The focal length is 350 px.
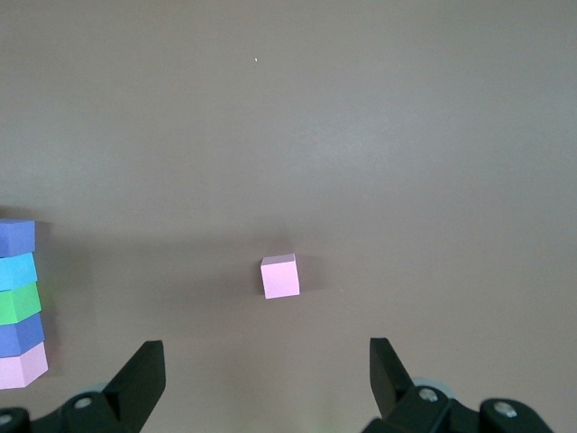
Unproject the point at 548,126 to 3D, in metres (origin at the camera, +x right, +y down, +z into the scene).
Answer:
(0.463, -0.164, 0.620)

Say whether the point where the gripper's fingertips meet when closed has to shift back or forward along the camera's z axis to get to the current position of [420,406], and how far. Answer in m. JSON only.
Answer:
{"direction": "back", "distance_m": 0.064}

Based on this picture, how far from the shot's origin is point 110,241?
661 millimetres

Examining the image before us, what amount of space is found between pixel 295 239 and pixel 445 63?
41.3cm

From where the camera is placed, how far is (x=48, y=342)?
687 mm

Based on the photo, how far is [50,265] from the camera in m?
0.67

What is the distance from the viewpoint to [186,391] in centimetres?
69.1

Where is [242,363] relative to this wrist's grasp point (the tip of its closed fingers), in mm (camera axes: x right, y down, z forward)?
(-83, 227, 518)

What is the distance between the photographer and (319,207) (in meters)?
0.65

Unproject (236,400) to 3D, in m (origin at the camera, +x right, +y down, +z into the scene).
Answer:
(-0.108, 0.363, 0.691)

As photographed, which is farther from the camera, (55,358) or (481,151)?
(55,358)

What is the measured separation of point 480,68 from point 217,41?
46.9 cm

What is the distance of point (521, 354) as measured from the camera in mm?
668

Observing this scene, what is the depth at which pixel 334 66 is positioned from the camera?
24.28 inches

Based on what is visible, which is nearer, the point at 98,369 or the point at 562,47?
the point at 562,47

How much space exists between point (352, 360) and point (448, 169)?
40.5 cm

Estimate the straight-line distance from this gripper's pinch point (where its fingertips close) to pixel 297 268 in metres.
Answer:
0.50

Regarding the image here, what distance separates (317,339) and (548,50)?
66.6 centimetres

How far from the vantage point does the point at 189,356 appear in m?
0.68

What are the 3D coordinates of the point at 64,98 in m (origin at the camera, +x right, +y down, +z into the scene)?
(-0.414, -0.218, 0.633)

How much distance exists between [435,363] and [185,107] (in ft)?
2.22

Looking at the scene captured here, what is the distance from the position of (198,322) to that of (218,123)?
0.38 metres

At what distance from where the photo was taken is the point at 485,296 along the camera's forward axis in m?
0.66

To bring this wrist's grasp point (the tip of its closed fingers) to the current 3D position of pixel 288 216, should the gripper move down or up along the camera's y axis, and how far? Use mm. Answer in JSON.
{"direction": "up", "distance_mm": 63}
